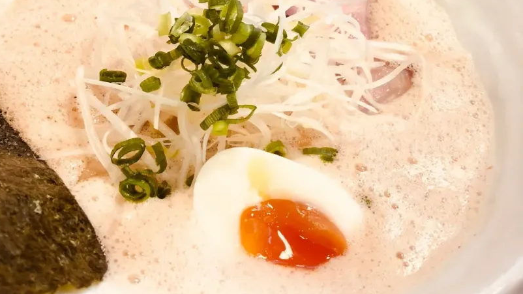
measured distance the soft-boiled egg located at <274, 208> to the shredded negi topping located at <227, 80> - 4.3 centimeters.
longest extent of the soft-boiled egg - 5.2 centimeters.
